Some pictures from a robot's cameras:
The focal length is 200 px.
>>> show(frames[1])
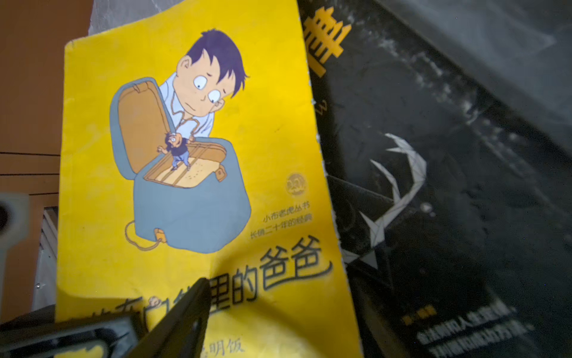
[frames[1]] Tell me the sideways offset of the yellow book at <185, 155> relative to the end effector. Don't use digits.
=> two inches left
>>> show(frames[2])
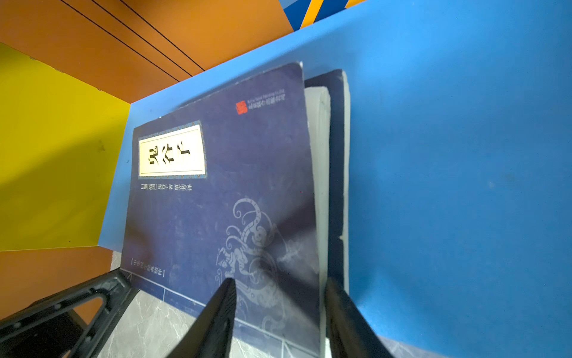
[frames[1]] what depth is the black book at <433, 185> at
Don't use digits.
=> three inches
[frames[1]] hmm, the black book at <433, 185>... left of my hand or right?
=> right
